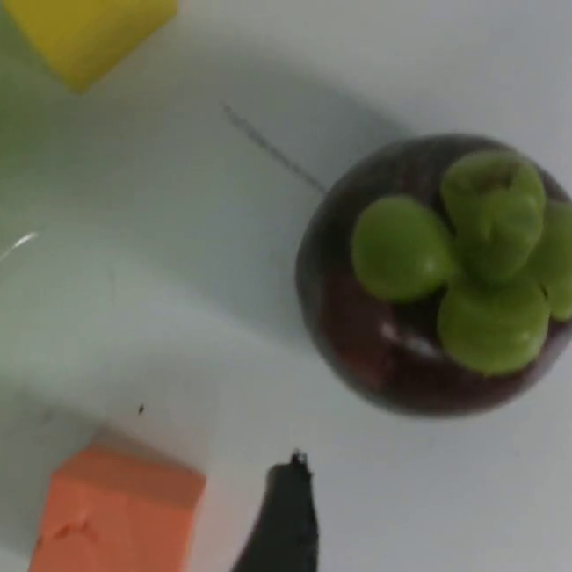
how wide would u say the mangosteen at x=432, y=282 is 6.2 cm
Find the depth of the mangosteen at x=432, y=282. 15.9 cm
